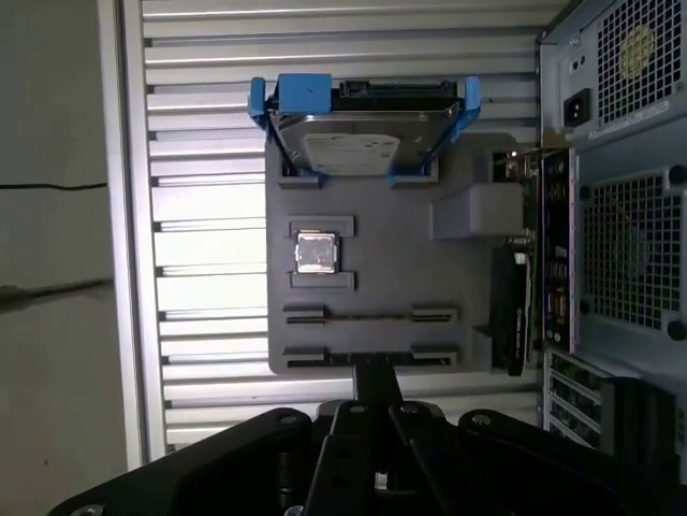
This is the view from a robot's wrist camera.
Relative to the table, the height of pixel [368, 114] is 147 millimetres.
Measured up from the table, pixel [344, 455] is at 278 millimetres.
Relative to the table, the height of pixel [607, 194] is 86 millimetres.
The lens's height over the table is 367 millimetres.
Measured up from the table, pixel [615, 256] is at 90 millimetres.
